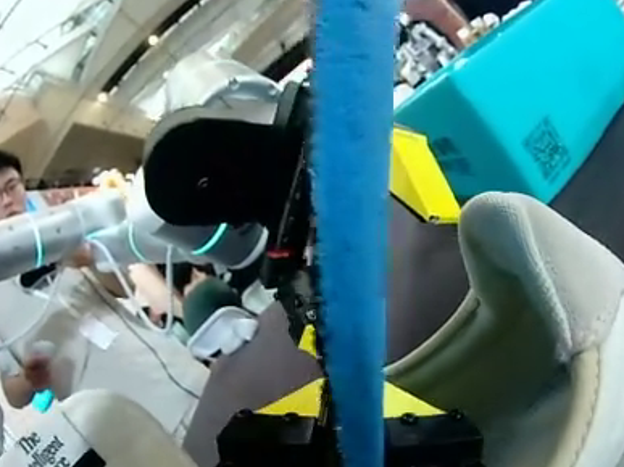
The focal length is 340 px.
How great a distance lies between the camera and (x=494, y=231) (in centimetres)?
7.5

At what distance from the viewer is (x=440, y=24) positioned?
15.600 ft

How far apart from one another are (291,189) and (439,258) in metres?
0.21

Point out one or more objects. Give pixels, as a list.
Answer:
- shoe (555, 345)
- insole (353, 182)

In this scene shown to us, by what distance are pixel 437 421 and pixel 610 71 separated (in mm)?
384

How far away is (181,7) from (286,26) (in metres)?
2.13

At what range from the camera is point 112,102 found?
5.27 m

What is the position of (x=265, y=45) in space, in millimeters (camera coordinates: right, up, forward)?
(-1019, 3744, 6015)

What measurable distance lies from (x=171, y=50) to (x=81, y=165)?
2.68 metres

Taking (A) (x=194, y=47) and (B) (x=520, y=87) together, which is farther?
(A) (x=194, y=47)

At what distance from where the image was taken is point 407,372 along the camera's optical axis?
0.12 m

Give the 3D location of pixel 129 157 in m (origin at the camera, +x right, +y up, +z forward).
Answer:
(-3.817, 1.623, 6.238)

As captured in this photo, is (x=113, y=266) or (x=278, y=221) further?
(x=113, y=266)

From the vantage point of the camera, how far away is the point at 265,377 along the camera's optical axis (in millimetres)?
476

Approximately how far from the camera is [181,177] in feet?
0.57

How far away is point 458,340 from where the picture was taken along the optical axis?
0.343 ft

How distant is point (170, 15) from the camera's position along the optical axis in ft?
15.25

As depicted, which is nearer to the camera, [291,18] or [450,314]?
[450,314]
